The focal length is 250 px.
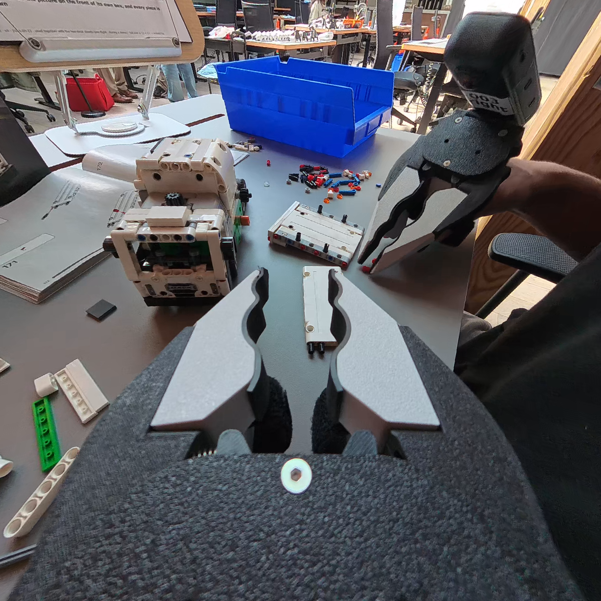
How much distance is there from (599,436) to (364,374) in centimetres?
18.7

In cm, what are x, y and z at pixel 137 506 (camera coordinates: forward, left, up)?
(4.6, 2.9, -3.7)

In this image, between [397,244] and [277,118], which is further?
[277,118]

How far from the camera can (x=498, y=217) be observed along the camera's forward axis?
2.363 ft

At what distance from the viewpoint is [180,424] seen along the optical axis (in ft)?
0.205

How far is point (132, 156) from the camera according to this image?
0.373 metres

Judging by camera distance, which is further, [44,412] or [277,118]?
[277,118]

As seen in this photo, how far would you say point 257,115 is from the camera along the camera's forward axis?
0.485 m

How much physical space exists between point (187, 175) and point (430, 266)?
250 millimetres

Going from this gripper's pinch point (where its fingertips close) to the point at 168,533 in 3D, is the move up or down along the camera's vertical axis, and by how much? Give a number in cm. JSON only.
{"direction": "down", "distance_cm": 5.4}

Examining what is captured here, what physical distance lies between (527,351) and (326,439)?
0.698ft

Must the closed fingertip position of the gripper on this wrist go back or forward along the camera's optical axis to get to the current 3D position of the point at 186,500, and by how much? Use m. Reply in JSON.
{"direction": "back", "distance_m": 0.106}

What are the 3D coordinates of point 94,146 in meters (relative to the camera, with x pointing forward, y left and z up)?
(0.439, 0.359, 0.268)

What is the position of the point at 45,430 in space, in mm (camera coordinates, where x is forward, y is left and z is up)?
(154, 156, -79)

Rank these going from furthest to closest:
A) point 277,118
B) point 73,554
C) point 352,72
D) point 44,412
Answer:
point 352,72
point 277,118
point 44,412
point 73,554

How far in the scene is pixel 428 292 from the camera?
0.815 ft

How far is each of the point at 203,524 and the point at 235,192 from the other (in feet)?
0.829

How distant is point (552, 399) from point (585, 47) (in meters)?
0.805

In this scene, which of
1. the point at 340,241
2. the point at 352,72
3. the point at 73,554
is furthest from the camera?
the point at 352,72

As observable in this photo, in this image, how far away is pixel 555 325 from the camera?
21.6cm

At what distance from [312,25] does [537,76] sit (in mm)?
4338

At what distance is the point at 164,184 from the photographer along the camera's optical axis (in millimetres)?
201

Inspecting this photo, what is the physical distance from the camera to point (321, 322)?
210 millimetres

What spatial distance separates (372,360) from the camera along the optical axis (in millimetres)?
81

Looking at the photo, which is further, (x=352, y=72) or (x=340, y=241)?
(x=352, y=72)

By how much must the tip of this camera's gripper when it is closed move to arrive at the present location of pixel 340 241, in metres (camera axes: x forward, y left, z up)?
(0.128, -0.044, 0.051)

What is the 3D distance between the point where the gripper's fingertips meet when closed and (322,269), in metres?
0.104
